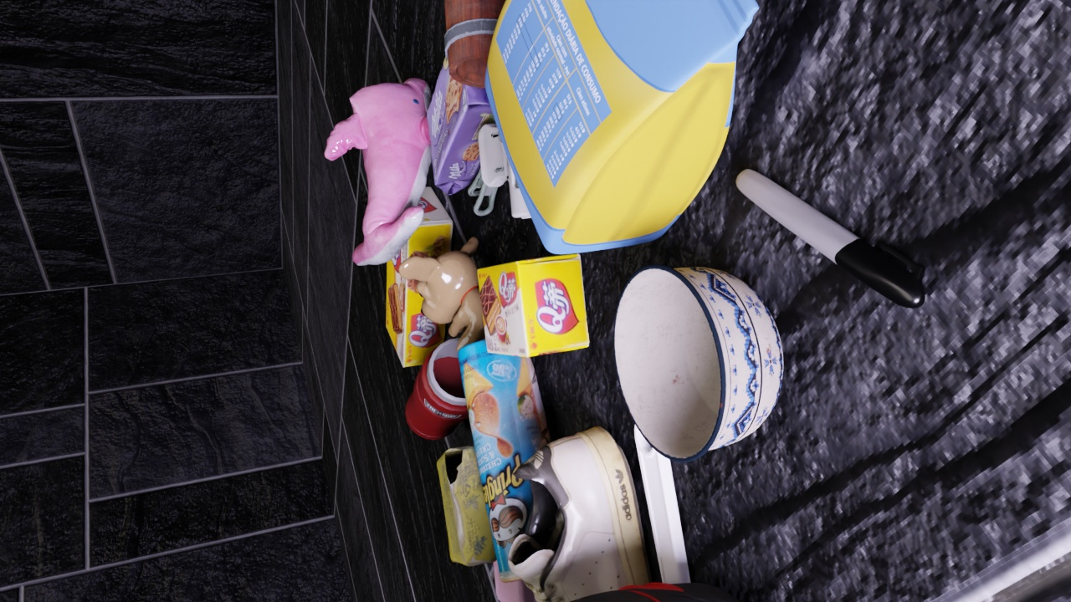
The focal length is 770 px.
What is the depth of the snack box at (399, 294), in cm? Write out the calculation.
Opposite edges: (426, 187), (414, 366)
Physical size parallel to the image plane ≈ 24.9 cm
Size in the image = √((426 − 414)² + (366 − 187)²) = 179 px
Distance from the camera = focal length × physical size / size in the image = 770 × 24.9 / 179 = 107.1 cm
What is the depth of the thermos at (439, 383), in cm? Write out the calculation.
Opposite edges: (434, 349), (446, 436)
Physical size parallel to the image plane ≈ 11.0 cm
Size in the image = √((446 − 434)² + (436 − 349)²) = 88 px
Distance from the camera = focal length × physical size / size in the image = 770 × 11.0 / 88 = 96.2 cm
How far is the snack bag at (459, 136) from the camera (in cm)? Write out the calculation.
Opposite edges: (446, 63), (453, 194)
Physical size parallel to the image plane ≈ 13.6 cm
Size in the image = √((453 − 446)² + (194 − 63)²) = 131 px
Distance from the camera = focal length × physical size / size in the image = 770 × 13.6 / 131 = 79.9 cm
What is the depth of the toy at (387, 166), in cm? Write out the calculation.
Opposite edges: (378, 83), (378, 264)
Physical size parallel to the image plane ≈ 22.2 cm
Size in the image = 264 − 83 = 181 px
Distance from the camera = focal length × physical size / size in the image = 770 × 22.2 / 181 = 94.4 cm
